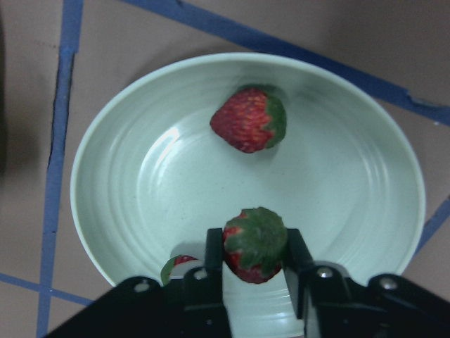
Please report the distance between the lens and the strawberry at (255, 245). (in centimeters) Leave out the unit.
13.0
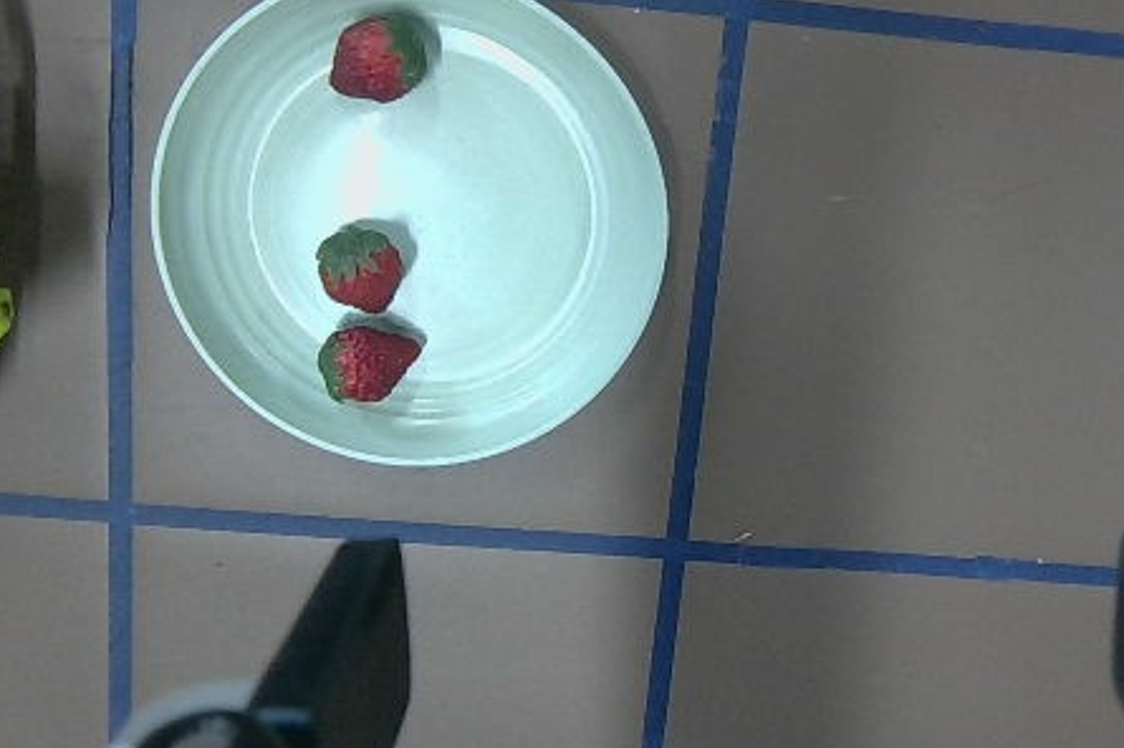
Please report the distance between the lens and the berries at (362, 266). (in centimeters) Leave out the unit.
45.8
